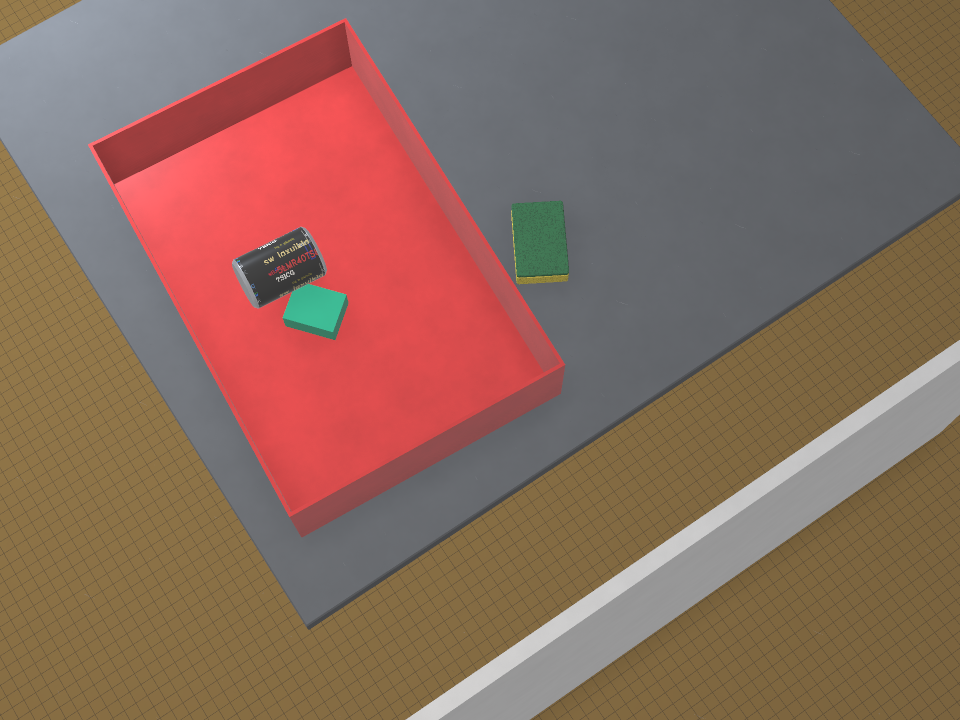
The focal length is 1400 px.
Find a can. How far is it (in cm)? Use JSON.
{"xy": [279, 267], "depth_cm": 186.7}
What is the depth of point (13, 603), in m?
2.541
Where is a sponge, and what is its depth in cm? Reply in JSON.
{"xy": [539, 242], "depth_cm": 195.8}
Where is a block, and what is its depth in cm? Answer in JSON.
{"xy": [316, 311], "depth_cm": 192.1}
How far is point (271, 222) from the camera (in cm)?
200.1
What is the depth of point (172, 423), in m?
2.653
